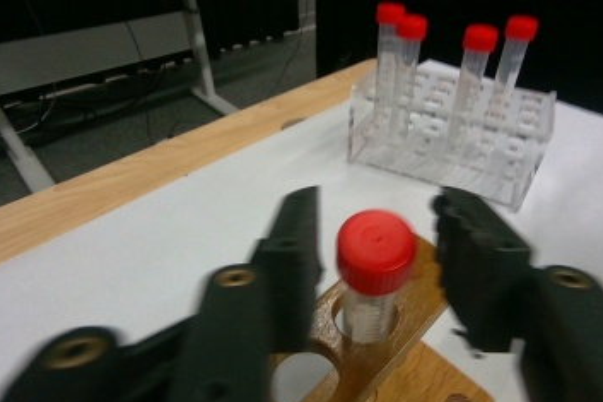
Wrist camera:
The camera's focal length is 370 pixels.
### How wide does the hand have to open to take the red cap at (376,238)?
My estimate is 17 mm.

